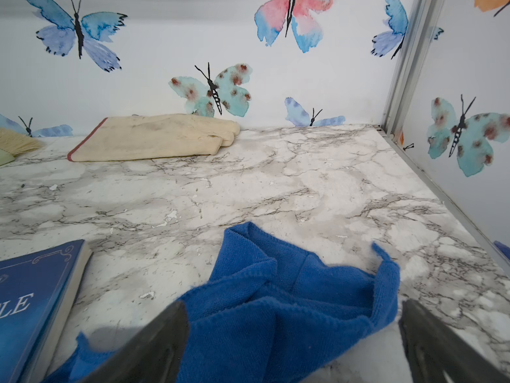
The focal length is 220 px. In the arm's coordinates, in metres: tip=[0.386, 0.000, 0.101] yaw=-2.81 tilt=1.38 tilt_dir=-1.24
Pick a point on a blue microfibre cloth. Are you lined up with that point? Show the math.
Blue microfibre cloth: at (285, 311)
Where the gripper would land if lowered straight down: (285, 364)
Gap right in the image ≈ -0.001 m
Gap up in the image ≈ 0.018 m
Image right, in the arm's axes = (cos(yaw), sin(yaw)) = (cos(-2.81), sin(-2.81)) = (-0.946, -0.326)
Image up, in the arm's axes = (-sin(yaw), cos(yaw)) = (0.326, -0.946)
Move = gap right × image right + gap up × image up = -0.001 × (-0.946, -0.326) + 0.018 × (0.326, -0.946) = (0.007, -0.017) m
New position = tip + move = (0.386, 0.000) + (0.007, -0.017) = (0.393, -0.017) m
Length of the move = √(0.007² + (-0.017)²) = 0.018 m
Lined up (within 0.02 m)? 0.018 < 0.02, so yes
